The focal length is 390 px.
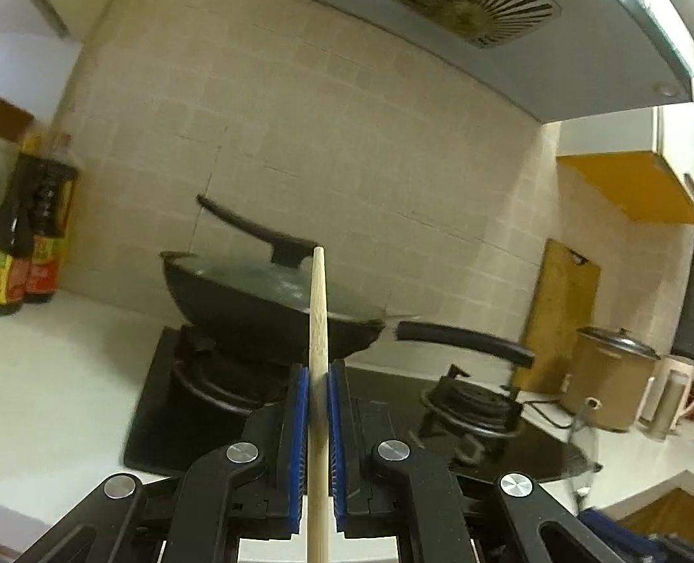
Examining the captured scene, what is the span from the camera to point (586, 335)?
2.994 ft

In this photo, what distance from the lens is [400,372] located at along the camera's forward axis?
0.919 metres

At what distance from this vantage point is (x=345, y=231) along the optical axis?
2.766 ft

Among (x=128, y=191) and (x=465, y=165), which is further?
(x=465, y=165)

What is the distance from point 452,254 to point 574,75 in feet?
1.790

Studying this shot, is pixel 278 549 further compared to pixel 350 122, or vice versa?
pixel 350 122

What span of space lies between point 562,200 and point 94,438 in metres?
1.247

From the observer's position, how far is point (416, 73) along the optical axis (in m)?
0.840

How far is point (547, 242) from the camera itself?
1059 mm

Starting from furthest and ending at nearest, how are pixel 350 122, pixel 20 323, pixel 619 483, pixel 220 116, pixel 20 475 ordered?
pixel 350 122, pixel 220 116, pixel 619 483, pixel 20 323, pixel 20 475

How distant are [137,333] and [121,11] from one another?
2.228ft

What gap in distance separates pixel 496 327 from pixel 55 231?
106.0 centimetres

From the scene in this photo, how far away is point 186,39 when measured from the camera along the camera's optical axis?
65.5 centimetres

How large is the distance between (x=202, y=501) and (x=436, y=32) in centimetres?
98.7

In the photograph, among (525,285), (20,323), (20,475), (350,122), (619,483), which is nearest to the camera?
(20,475)

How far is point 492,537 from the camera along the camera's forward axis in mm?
63

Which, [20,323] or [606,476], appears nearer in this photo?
[20,323]

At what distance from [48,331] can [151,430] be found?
0.911 feet

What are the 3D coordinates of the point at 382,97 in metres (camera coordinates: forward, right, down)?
(0.822, 0.085, -0.417)

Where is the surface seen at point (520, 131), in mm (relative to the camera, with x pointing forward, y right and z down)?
(970, 491, -417)

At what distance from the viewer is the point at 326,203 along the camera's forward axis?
819 mm

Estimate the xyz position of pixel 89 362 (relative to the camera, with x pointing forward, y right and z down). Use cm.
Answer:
(42.2, -33.0, 10.6)

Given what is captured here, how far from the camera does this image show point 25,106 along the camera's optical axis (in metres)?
0.529
